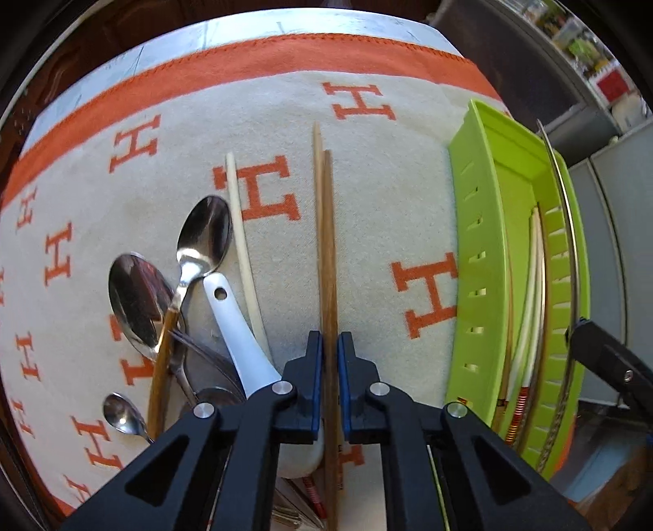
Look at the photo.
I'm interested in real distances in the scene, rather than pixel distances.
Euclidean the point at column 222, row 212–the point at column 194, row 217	1.6 centimeters.
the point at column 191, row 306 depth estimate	11.7 centimeters.
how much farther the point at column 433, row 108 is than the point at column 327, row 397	4.8 centimeters.
